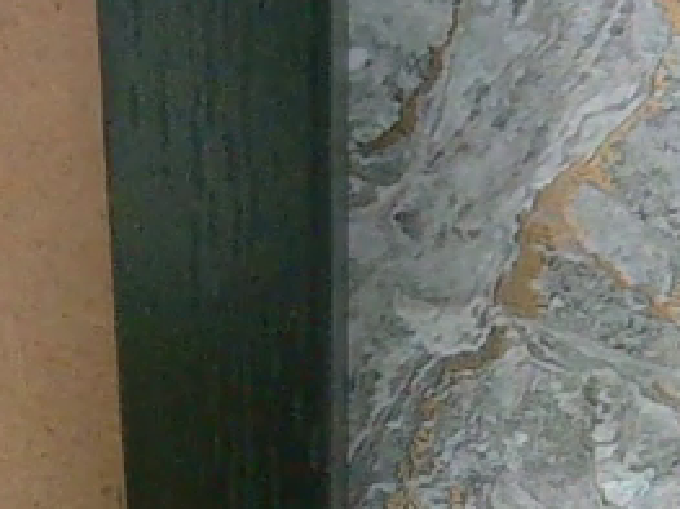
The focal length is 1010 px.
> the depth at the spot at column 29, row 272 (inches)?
4.0
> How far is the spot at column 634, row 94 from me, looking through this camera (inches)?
4.0
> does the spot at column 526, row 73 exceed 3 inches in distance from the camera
Yes.
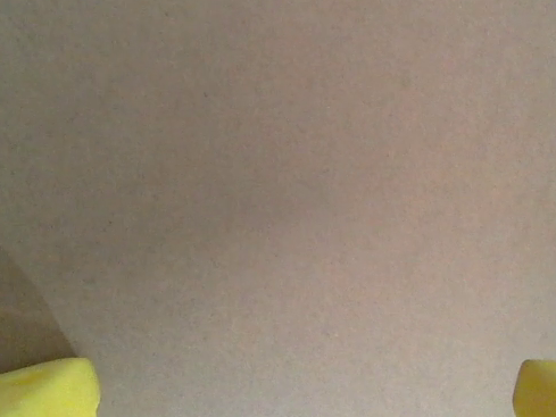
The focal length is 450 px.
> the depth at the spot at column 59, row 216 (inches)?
3.6
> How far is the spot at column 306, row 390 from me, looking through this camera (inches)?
5.1
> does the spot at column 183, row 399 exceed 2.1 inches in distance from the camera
Yes.
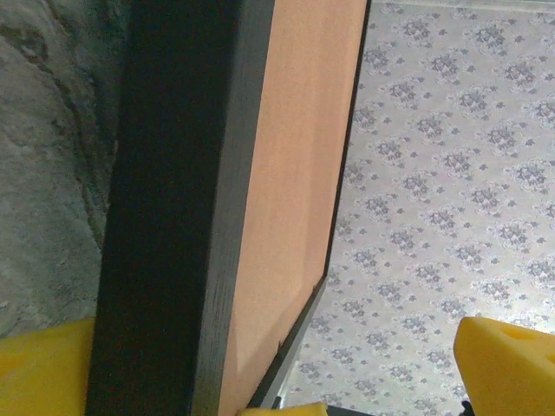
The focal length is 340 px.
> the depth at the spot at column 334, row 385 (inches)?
30.6
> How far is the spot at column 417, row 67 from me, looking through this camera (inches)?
25.6
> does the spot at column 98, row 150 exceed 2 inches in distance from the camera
Yes.
